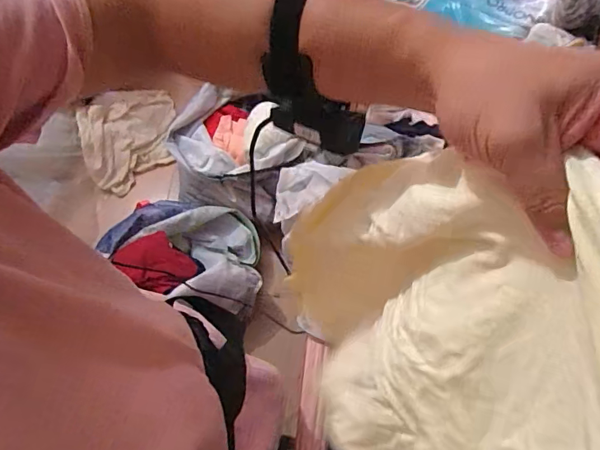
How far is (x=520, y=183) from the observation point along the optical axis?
192 millimetres

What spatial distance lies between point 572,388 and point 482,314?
2.20 inches

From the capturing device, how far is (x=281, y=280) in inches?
56.24

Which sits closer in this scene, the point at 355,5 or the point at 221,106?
the point at 355,5

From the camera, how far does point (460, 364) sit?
26.3 cm

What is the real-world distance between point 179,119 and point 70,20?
1214mm

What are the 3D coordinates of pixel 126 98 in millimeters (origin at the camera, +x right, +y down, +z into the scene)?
(-653, -476, 1679)

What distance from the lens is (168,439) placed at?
0.363m

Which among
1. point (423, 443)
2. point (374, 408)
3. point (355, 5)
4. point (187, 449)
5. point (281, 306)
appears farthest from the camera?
point (281, 306)

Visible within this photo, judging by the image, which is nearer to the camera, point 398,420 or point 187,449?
point 398,420

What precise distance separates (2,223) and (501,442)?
0.331 meters

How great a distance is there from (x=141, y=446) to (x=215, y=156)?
1.081 metres

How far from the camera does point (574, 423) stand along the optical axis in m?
0.206

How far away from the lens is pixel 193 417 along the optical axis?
398 millimetres

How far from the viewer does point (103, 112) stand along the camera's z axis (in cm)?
158.7

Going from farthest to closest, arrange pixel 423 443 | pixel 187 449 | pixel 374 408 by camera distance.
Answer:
pixel 187 449
pixel 374 408
pixel 423 443

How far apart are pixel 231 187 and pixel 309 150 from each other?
607mm

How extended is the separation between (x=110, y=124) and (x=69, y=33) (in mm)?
1426

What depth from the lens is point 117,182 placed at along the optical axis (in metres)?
1.566

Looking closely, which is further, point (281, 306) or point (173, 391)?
point (281, 306)

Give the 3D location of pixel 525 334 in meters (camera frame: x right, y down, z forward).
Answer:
(0.116, 0.057, 0.230)

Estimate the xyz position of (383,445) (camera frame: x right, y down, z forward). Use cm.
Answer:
(6.3, 16.6, 33.5)

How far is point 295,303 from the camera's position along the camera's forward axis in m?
1.418
